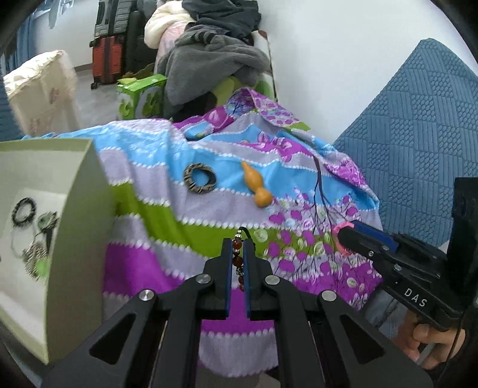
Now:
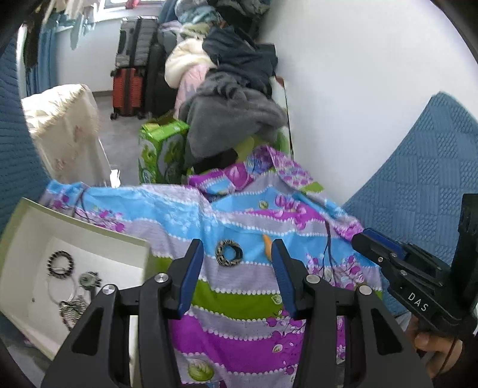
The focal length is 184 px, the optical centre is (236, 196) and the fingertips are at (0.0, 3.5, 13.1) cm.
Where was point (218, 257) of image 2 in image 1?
[186, 180]
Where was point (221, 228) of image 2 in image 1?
[191, 152]
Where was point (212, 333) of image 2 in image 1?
[177, 277]
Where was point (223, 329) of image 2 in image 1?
[190, 270]
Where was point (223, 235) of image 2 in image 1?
[194, 158]
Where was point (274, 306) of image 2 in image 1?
[257, 244]
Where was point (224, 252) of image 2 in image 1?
[194, 176]
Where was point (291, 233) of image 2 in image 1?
[274, 162]
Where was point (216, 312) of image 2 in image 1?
[180, 247]
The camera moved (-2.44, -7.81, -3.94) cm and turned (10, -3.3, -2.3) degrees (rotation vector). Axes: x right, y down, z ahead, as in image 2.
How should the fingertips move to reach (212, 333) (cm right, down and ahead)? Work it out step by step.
Match in image 1: (177, 277)
Lens distortion: large, but it mostly cancels out here
With the camera's turn undone = (177, 277) rotated by (-10, 3.3, 2.3) degrees = (179, 314)
Shift in x = 179 - 212 = -33 px
Pixels from centre = 179 - 236 = -57 px
Depth = (focal length · move right - pixels from centre · move ahead) / shift = (184 · (-2.44) - (-57) · (-3.94)) / (-33) = (-448.96 - 224.58) / (-33) = -673.54 / (-33) = 20.4 cm
Right of the camera ≈ -3.4 cm
Down from the camera ≈ 19.2 cm
Offset = (right, down, depth) - fingertips = (-3.4, 19.2, 20.4) - (0.0, 3.5, 13.1) = (-3.4, 15.7, 7.3) cm
Between the fingers? no
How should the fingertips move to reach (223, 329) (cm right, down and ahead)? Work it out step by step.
Match in image 1: (190, 270)
Lens distortion: large, but it mostly cancels out here
With the camera's turn undone = (190, 270) rotated by (-10, 3.3, 2.3) degrees = (194, 307)
Shift in x = 194 - 223 = -29 px
Pixels from centre = 194 - 236 = -42 px
Depth = (focal length · move right - pixels from centre · move ahead) / shift = (184 · (-2.44) - (-42) · (-3.94)) / (-29) = (-448.96 - 165.48) / (-29) = -614.44 / (-29) = 21.2 cm
Right of the camera ≈ -1.9 cm
Down from the camera ≈ 18.9 cm
Offset = (right, down, depth) - fingertips = (-1.9, 18.9, 21.2) - (0.0, 3.5, 13.1) = (-1.9, 15.4, 8.1) cm
Between the fingers? no
